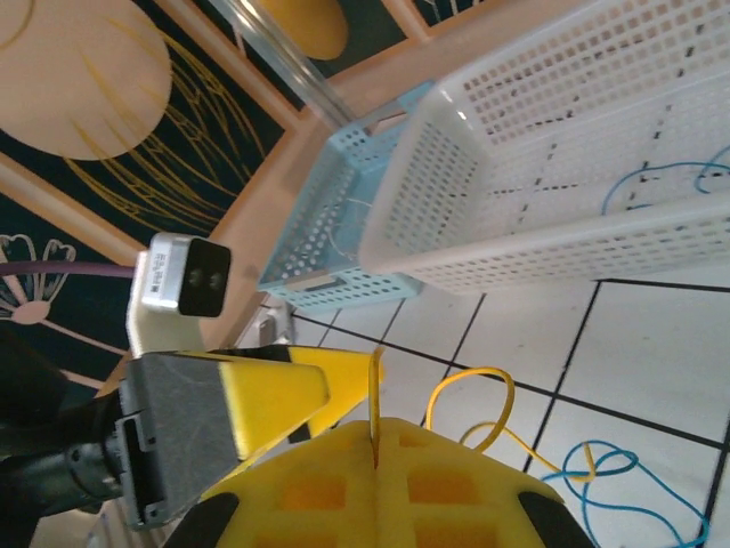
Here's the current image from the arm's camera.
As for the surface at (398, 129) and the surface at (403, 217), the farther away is the surface at (398, 129).
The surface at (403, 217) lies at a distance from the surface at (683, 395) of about 10.3in.
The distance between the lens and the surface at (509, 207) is 18.2in.
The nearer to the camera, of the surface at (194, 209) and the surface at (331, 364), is the surface at (331, 364).
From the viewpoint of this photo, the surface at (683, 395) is 10.6in away.
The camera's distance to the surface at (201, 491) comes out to 6.1in.
